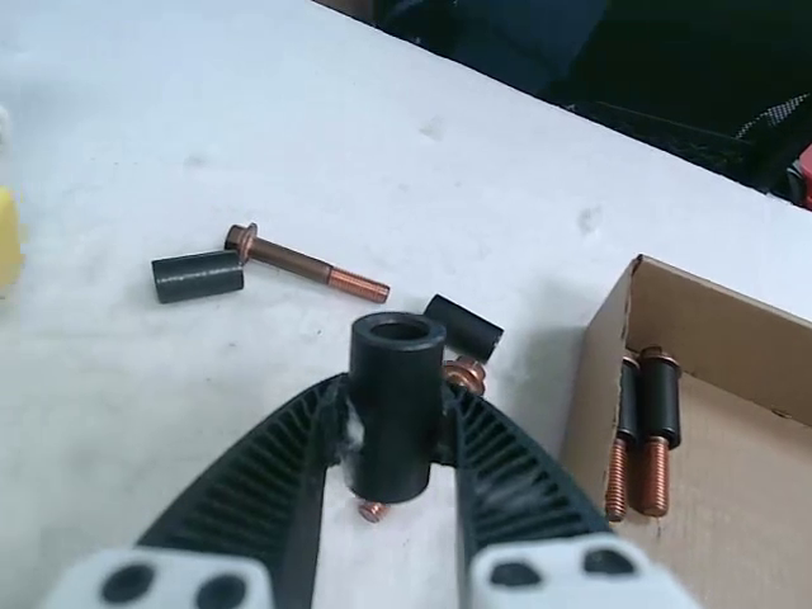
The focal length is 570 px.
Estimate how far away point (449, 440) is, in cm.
12.4
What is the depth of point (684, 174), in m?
0.392
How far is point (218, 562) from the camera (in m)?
0.075
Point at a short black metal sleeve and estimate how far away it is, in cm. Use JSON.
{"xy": [196, 275], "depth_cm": 23.1}
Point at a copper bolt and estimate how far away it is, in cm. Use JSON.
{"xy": [241, 240], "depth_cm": 24.9}
